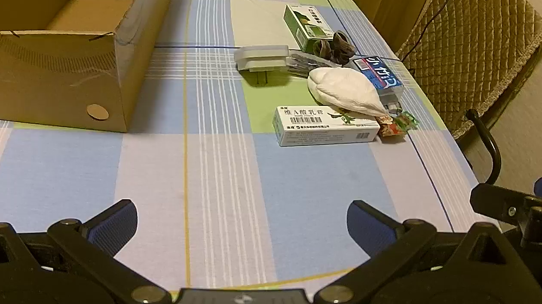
What does the white cloth @ [345, 88] measure across? Reply in plain English.
roughly 9.6 cm
Which of the cardboard box @ [58, 45] and the white cloth @ [345, 88] is the camera farther from? Reply in plain English.
My answer is the white cloth.
